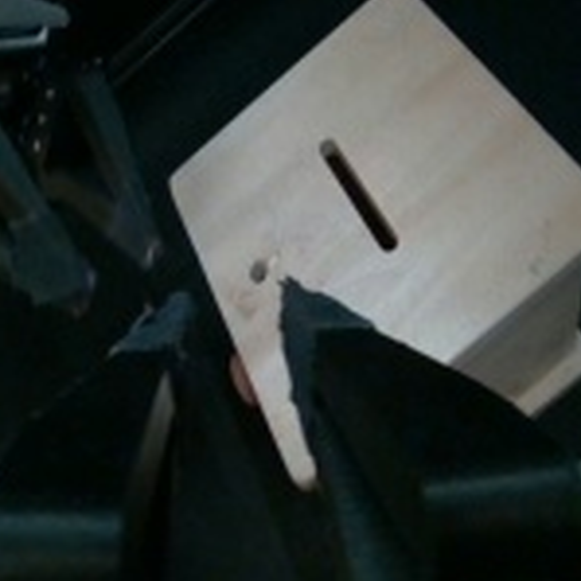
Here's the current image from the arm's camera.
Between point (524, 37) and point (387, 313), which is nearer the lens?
point (387, 313)
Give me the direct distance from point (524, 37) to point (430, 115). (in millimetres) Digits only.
152
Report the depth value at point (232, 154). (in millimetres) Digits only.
317
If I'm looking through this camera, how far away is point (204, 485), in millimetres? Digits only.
346
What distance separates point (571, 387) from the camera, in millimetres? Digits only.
313
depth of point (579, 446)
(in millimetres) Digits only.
303
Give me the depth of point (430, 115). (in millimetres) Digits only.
292
